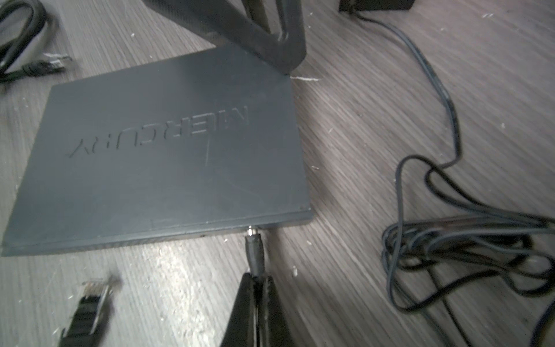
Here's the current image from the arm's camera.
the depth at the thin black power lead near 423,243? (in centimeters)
8.8 centimetres
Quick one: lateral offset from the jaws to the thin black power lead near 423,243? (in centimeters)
Right by 7.2 centimetres
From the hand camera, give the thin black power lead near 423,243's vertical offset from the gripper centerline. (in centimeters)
Up by 2.2 centimetres
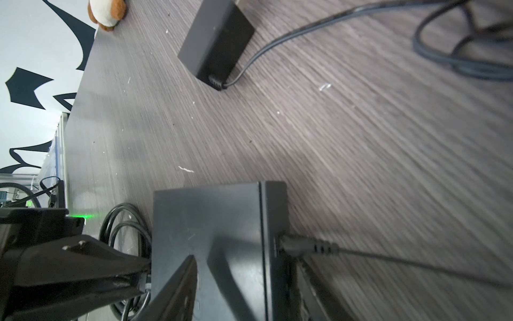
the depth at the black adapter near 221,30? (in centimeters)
11.6 centimetres
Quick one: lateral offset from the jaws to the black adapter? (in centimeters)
Left by 1.4 centimetres
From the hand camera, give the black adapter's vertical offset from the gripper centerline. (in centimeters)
Up by 10.6 centimetres
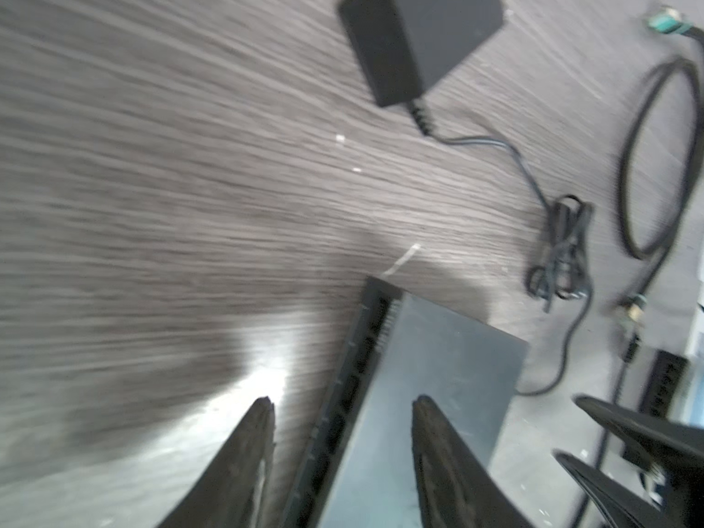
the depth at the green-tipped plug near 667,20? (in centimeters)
23.1 centimetres
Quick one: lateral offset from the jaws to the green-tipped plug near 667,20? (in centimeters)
Right by 25.1 centimetres
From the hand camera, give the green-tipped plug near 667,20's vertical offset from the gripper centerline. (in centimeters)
Up by 12.2 centimetres
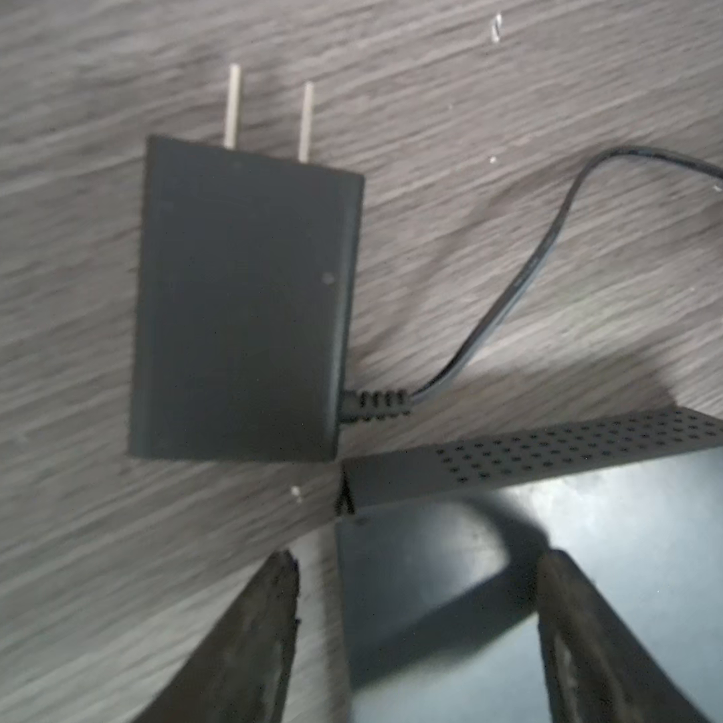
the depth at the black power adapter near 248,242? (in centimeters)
7.3 centimetres
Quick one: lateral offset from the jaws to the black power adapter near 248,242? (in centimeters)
Left by 2.6 centimetres
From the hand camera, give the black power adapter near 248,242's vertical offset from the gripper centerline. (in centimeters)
Up by 6.6 centimetres
